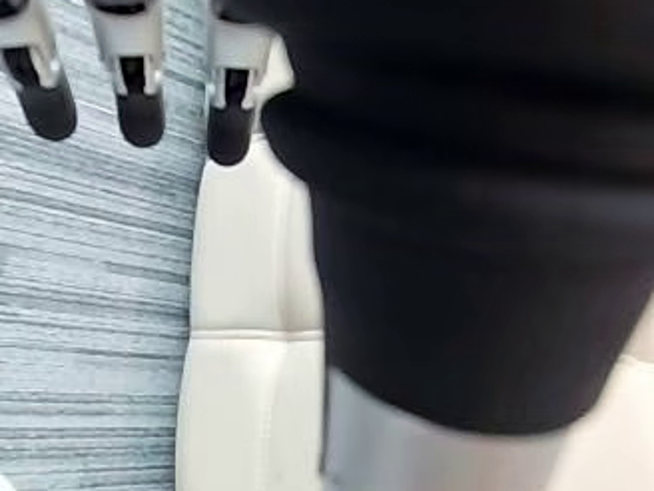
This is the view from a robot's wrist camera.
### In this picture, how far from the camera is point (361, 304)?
61 mm

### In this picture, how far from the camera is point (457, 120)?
53 mm

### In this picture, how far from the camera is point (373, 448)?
66 mm

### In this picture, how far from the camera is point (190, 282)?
635 mm

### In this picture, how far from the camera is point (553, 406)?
63 mm

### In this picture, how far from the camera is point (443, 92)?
53 mm

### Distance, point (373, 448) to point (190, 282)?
590 mm

